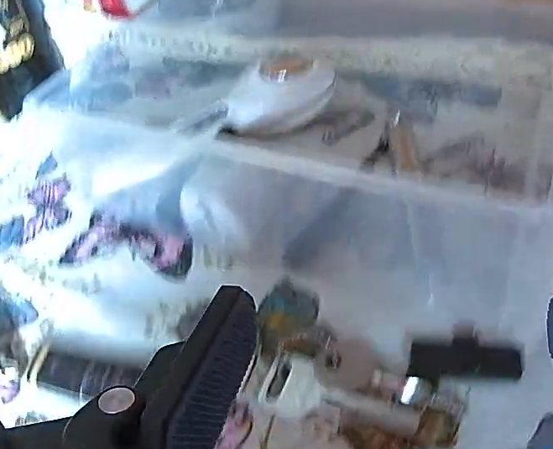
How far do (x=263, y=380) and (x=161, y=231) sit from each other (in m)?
0.10

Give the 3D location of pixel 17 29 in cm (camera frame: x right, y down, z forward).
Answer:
(-21.1, -14.0, 34.9)

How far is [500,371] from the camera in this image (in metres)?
0.18

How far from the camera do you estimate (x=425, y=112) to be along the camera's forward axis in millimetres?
298

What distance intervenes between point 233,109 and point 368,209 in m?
0.14

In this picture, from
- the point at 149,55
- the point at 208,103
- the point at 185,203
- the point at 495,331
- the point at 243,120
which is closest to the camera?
the point at 495,331

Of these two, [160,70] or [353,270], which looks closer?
[353,270]

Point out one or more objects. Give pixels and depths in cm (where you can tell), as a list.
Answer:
- clear plastic box [378, 150]
- white rounded case [279, 100]: 28.2 cm

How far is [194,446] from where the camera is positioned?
0.08 metres

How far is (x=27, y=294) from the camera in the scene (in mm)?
254

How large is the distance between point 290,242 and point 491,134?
0.462 ft

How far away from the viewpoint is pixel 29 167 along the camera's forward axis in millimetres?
334

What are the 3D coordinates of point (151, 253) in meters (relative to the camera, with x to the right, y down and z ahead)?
(-0.064, 0.015, 0.258)

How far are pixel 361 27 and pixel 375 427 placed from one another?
24.6cm

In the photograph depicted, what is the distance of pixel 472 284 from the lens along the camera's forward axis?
0.581ft

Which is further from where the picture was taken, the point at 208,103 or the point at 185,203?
the point at 208,103

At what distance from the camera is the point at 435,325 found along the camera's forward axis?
7.81 inches

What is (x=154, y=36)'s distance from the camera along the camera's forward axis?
367 millimetres
